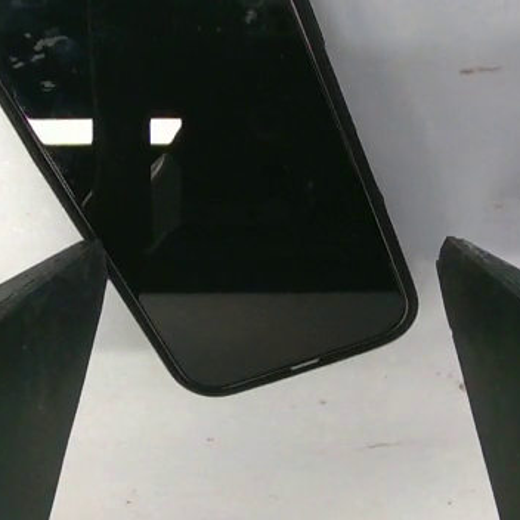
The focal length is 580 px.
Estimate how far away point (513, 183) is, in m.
0.162
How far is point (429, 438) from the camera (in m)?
0.200
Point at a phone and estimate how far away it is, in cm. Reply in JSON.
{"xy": [166, 104], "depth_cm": 14.1}
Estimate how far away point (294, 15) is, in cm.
13.4
